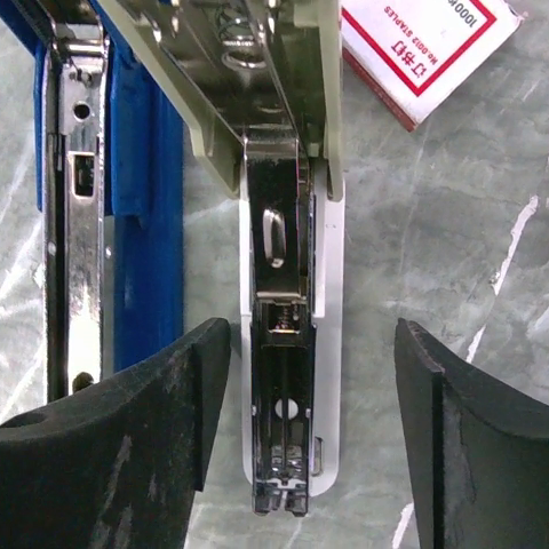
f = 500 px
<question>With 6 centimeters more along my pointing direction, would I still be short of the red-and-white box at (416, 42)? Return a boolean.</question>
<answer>False</answer>
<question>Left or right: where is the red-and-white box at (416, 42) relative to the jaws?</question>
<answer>right</answer>
